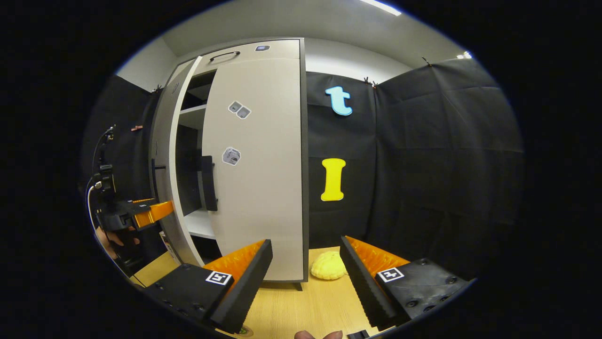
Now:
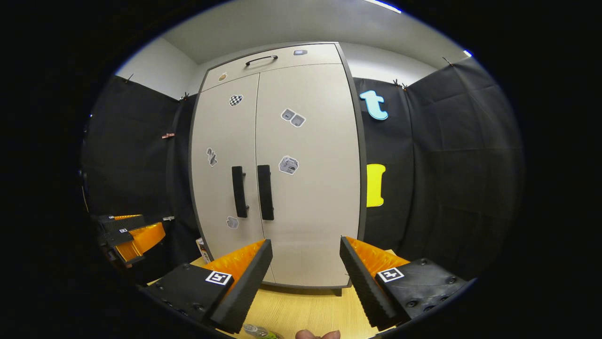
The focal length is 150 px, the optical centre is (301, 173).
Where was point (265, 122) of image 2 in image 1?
[215, 115]
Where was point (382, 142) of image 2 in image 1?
[344, 137]
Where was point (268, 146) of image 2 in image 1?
[212, 137]
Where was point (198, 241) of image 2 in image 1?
[161, 233]
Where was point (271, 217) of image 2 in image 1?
[215, 208]
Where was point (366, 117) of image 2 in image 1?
[329, 112]
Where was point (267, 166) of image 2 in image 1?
[209, 157]
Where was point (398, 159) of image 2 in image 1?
[359, 154]
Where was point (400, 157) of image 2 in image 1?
[361, 152]
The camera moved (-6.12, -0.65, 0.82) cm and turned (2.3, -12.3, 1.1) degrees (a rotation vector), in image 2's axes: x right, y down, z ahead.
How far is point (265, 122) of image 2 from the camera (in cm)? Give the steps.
Same point in image 1: (215, 115)
Lens distortion: too large to triangulate
Depth ≈ 35.3 cm
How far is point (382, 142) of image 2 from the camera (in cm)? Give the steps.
Same point in image 1: (344, 137)
Lens distortion: too large to triangulate
Depth ≈ 91.0 cm
